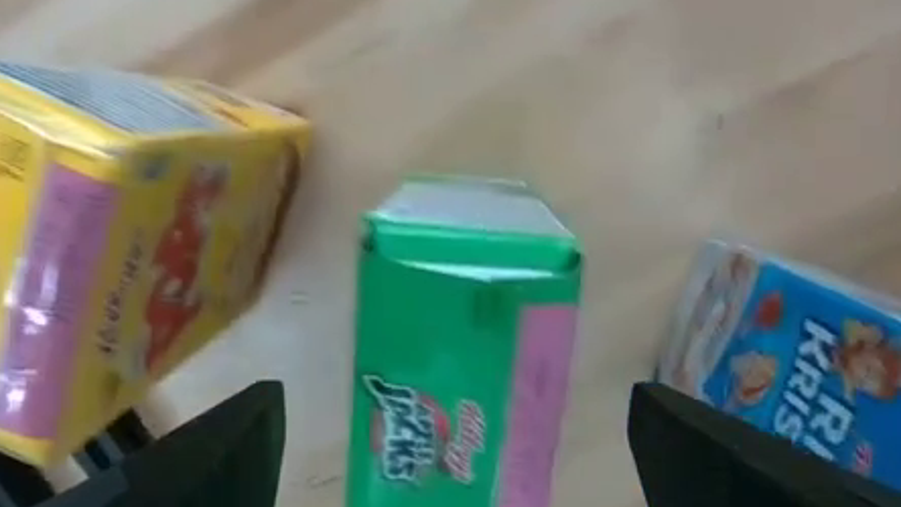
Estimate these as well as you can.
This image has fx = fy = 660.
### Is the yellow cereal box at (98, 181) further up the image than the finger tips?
Yes.

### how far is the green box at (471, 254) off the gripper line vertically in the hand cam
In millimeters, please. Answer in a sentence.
Move 25 mm up.

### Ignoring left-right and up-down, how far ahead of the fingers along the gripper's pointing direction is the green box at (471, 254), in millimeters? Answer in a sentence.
I'd say 9 mm.

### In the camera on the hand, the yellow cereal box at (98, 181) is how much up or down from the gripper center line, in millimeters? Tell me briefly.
35 mm up in the wrist view.

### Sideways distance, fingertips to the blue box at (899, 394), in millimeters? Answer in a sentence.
It comes to 82 mm right.

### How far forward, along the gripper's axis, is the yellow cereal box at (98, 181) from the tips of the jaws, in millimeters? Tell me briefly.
Around 21 mm to go.

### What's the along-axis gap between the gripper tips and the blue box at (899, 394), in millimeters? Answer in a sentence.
I'd say 12 mm.

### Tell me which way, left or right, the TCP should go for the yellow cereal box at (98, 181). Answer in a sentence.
I'd say left.

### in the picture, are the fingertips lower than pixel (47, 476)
No.

